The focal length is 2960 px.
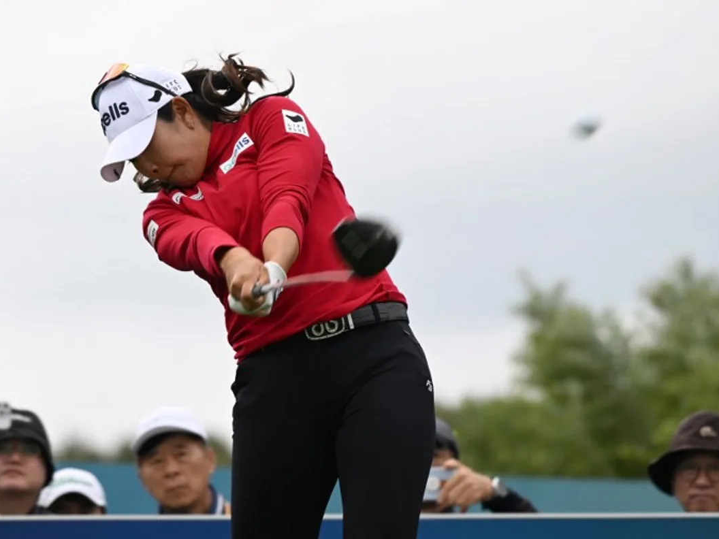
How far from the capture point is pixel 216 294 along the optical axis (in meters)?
8.46

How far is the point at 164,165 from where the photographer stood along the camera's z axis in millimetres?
8448

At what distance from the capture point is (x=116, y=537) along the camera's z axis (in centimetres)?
1133

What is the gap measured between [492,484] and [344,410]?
6.03 metres

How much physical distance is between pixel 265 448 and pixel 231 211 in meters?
0.74

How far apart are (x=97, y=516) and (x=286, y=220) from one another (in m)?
3.82

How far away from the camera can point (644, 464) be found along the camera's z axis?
6703 centimetres

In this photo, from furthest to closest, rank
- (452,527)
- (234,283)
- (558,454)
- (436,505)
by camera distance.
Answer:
(558,454) > (436,505) > (452,527) > (234,283)

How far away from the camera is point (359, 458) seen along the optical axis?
25.2 feet

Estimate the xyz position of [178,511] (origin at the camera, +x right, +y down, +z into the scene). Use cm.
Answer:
(-89, 119, 1461)

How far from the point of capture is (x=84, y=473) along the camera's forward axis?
15328 millimetres

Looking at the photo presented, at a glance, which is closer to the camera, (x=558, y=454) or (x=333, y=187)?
(x=333, y=187)

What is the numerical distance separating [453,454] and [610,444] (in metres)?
58.8

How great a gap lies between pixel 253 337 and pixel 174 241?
35 cm

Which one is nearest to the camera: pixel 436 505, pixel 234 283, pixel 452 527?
pixel 234 283

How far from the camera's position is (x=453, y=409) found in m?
57.7

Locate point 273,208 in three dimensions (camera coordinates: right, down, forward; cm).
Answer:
(-23, -16, 788)

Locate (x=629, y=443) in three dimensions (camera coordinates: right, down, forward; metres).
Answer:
(6.63, 4.27, 72.59)

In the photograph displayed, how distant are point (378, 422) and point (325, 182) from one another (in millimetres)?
1084

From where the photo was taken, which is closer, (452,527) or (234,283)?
(234,283)

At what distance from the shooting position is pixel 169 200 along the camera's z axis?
8.55m

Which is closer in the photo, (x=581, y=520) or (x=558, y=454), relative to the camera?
(x=581, y=520)

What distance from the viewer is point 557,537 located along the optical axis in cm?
1136
